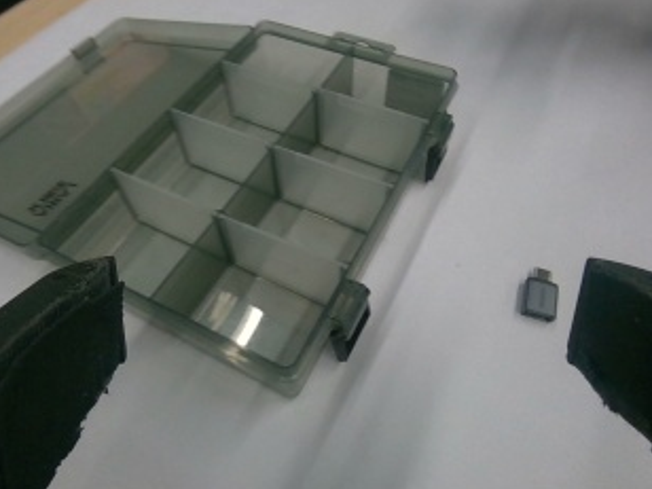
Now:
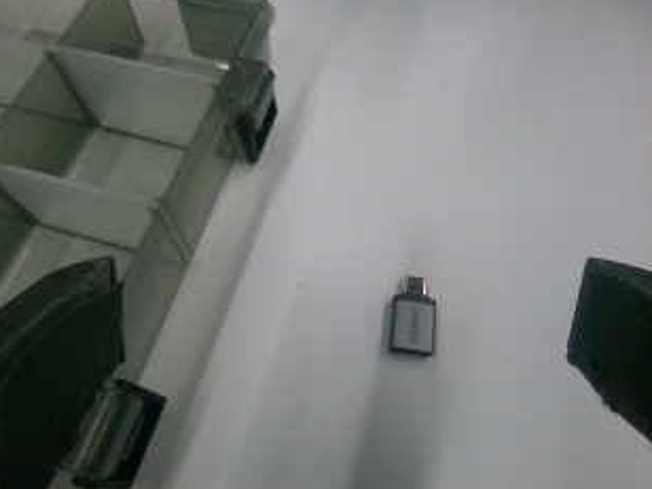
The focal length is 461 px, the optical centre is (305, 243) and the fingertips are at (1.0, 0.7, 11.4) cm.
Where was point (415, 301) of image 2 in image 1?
[543, 282]
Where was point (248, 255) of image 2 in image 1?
[421, 241]
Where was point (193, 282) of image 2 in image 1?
[384, 250]
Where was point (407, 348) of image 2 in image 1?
[536, 313]
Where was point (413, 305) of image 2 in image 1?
[542, 285]
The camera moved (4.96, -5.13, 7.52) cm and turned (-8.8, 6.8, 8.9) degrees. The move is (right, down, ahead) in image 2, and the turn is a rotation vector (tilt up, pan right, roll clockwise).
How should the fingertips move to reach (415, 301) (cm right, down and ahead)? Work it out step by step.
Same point in image 1: (543, 282)
Lens distortion: small
Corrected for the turn = (543, 282) rotated by (8.8, -6.8, -8.9) degrees = (476, 180)
Disparity in y = 180 − 301 = -121 px
Pixels from centre = 180 − 243 = -63 px
Depth = (focal length × move down − pixels from centre × move ahead) / disparity = (461 × (-5.13) − (-63) × 7.52) / (-121) = (-2364.93 − (-473.76)) / (-121) = -1891.17 / (-121) = 15.6 cm
Right of the camera = (x − centre x) × depth / focal length = (415 − 305) × 15.6 / 461 = 3.7 cm
Down from the camera = (y − centre y) × depth / focal length = (301 − 243) × 15.6 / 461 = 2.0 cm
Offset = (right, down, depth) − fingertips = (3.7, 2.0, 15.6) − (1.0, 0.7, 11.4) = (2.7, 1.3, 4.2) cm
If I closed now, would that point be between the fingertips? no
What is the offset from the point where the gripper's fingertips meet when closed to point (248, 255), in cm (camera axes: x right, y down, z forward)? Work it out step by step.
Same point in image 1: (421, 241)
Lens distortion: small
Corrected for the turn = (421, 241) rotated by (8.8, -6.8, -8.9) degrees = (359, 157)
Disparity in x = 359 − 248 = 111 px
Pixels from centre = 359 − 305 = 54 px
Depth = (focal length × move right − pixels from centre × move ahead) / disparity = (461 × 4.96 − 54 × 7.52) / 111 = (2286.56 − 406.08) / 111 = 1880.48 / 111 = 16.9 cm
Right of the camera = (x − centre x) × depth / focal length = (248 − 305) × 16.9 / 461 = -2.1 cm
Down from the camera = (y − centre y) × depth / focal length = (255 − 243) × 16.9 / 461 = 0.4 cm
Offset = (right, down, depth) − fingertips = (-2.1, 0.4, 16.9) − (1.0, 0.7, 11.4) = (-3.1, -0.3, 5.5) cm
If I closed now, would that point be between the fingertips? no
